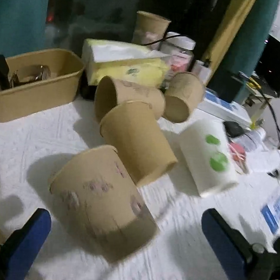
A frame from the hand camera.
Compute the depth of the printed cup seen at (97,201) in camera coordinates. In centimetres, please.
12.3 centimetres

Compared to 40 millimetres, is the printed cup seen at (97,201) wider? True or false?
true

